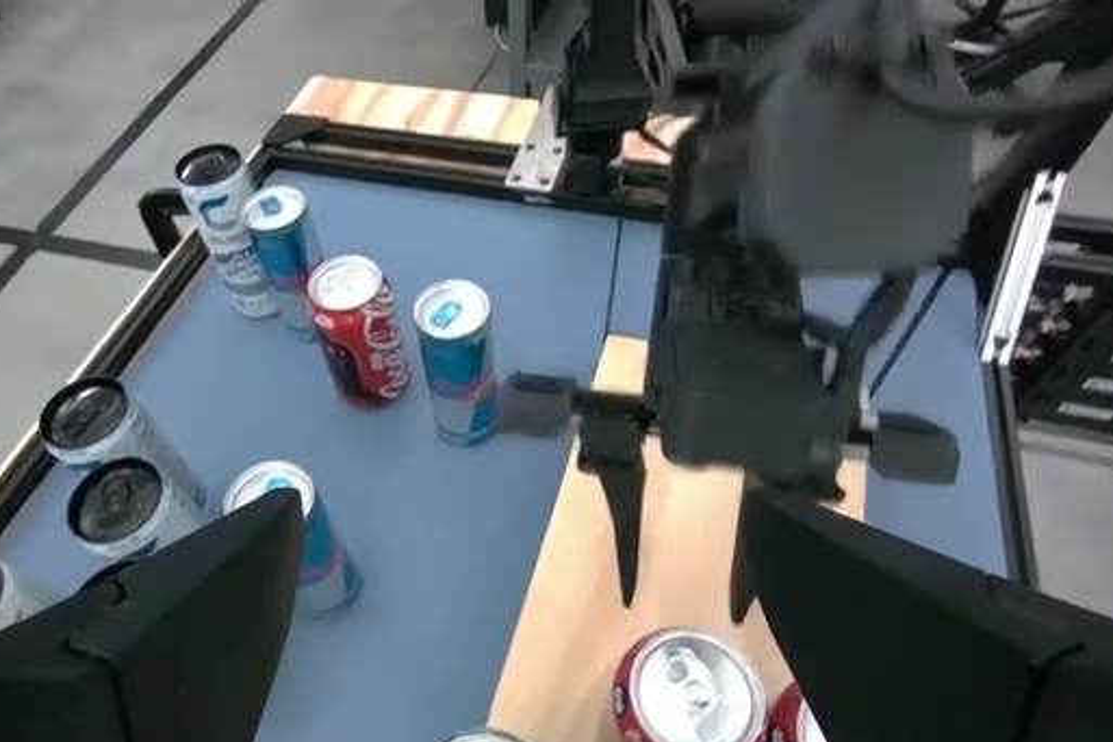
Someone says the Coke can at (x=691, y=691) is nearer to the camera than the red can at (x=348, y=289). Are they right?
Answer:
Yes
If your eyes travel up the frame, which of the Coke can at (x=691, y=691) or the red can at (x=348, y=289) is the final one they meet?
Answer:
The red can
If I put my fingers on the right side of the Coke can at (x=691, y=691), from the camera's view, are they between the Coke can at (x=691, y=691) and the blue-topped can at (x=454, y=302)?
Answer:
No
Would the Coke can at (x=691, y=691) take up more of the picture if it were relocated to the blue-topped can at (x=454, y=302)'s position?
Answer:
No
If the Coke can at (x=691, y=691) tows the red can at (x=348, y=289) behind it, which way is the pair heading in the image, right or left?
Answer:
Right
